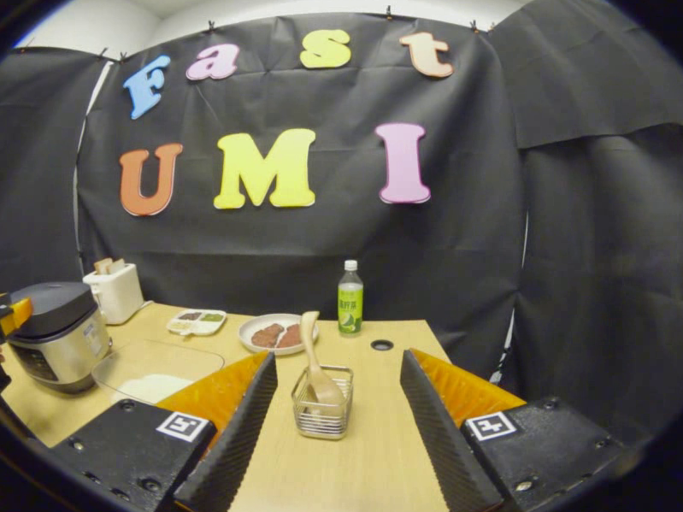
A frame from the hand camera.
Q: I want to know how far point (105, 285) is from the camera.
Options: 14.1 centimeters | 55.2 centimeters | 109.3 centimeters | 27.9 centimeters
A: 55.2 centimeters
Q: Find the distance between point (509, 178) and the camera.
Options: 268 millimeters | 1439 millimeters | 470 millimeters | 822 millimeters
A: 822 millimeters
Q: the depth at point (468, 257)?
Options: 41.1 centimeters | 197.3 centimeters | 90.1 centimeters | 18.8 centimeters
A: 90.1 centimeters
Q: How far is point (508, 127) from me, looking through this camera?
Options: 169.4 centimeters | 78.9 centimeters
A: 78.9 centimeters
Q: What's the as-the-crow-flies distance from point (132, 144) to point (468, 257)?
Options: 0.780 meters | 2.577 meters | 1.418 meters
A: 1.418 meters
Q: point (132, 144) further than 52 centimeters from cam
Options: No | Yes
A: Yes
